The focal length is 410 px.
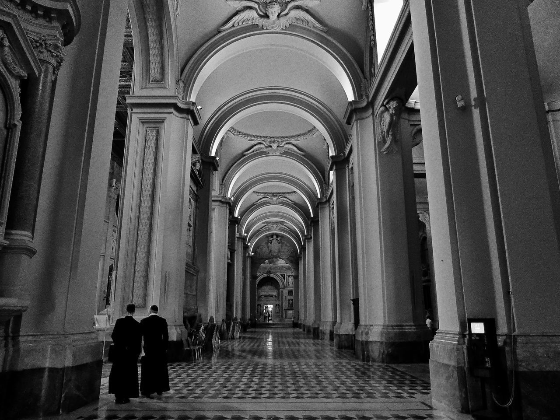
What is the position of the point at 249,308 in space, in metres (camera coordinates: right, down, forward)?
(-2.52, 8.13, 33.75)

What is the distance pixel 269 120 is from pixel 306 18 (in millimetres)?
6828

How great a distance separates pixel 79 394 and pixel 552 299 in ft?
14.8

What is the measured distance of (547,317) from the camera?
146 inches

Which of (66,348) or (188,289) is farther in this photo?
(188,289)

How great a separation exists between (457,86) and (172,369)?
6.36m

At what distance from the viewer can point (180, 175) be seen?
30.3ft

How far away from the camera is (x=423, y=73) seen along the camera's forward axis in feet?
16.6

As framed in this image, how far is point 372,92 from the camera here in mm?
9258

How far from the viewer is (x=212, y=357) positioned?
9.33m

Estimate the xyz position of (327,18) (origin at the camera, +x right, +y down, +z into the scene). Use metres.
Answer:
(1.22, -4.86, 10.36)

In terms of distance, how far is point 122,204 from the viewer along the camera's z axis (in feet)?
28.4

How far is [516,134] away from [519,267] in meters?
1.34

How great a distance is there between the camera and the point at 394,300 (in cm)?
818

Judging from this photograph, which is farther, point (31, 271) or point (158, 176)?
point (158, 176)

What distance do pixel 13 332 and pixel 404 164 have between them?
755 centimetres

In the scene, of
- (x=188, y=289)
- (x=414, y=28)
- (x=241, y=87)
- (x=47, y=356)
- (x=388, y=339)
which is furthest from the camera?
(x=241, y=87)

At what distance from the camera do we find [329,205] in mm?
17344

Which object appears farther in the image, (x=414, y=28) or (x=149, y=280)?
(x=149, y=280)

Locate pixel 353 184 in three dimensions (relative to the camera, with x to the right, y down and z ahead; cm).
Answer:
(218, -74, 1205)

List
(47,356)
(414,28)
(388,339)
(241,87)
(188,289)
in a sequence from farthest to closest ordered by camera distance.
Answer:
1. (241,87)
2. (188,289)
3. (388,339)
4. (414,28)
5. (47,356)

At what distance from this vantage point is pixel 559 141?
7074mm

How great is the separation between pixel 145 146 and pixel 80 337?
5842 millimetres
